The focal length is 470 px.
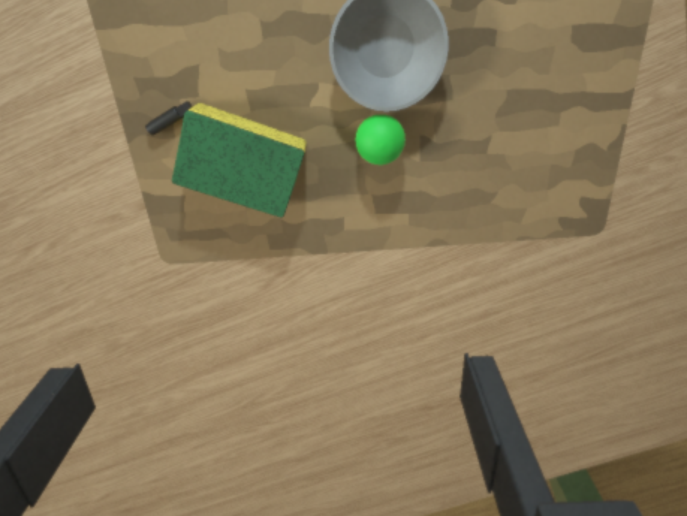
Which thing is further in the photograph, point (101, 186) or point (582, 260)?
point (582, 260)

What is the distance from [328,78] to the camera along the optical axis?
405mm

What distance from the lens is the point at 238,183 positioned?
40.5cm

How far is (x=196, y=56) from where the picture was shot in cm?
39.5

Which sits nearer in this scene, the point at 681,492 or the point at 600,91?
the point at 600,91

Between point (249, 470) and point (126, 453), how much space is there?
15.7 centimetres

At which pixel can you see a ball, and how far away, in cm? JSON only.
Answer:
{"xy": [380, 139], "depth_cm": 38.8}

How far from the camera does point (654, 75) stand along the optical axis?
0.407 metres

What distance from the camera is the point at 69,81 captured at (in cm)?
40.3

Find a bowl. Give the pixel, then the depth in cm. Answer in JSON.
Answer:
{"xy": [388, 45], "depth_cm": 38.9}

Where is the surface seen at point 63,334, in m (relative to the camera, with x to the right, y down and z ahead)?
(-0.305, 0.084, 0.525)

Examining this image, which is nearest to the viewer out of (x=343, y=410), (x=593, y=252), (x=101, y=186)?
(x=101, y=186)

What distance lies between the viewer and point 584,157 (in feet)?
1.445

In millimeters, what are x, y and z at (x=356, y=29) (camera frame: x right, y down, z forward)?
(11, -185, 381)

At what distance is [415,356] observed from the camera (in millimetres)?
550

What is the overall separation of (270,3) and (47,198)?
0.274 m

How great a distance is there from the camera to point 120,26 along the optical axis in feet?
1.261

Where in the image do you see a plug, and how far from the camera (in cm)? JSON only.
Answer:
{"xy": [168, 118], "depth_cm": 40.7}

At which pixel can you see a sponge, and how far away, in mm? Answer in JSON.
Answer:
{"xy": [237, 160], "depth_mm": 396}

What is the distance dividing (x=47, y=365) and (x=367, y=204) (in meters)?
0.408

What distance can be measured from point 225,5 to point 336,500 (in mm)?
623
